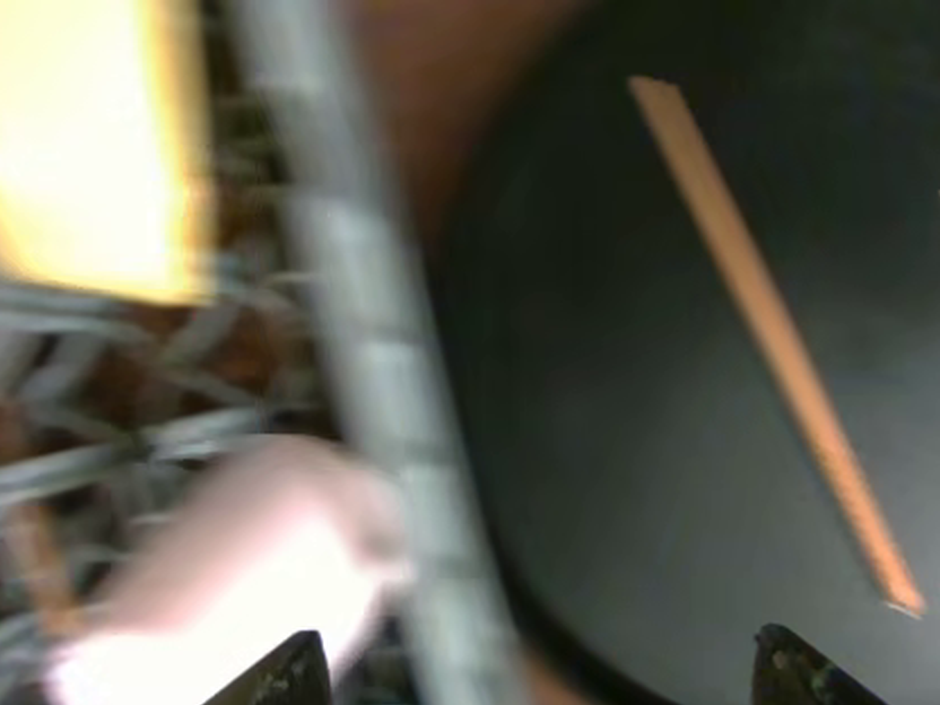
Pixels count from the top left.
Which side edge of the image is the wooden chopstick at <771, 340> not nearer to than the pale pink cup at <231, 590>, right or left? Left.
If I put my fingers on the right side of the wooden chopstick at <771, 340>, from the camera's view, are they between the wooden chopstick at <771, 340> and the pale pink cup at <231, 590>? No.
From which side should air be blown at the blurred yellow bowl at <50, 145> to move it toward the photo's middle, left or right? Left.
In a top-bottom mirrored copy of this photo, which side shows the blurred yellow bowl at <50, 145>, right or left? Left.
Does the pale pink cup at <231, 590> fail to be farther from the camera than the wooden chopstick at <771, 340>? Yes.
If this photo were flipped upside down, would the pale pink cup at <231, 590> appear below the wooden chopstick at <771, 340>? No.
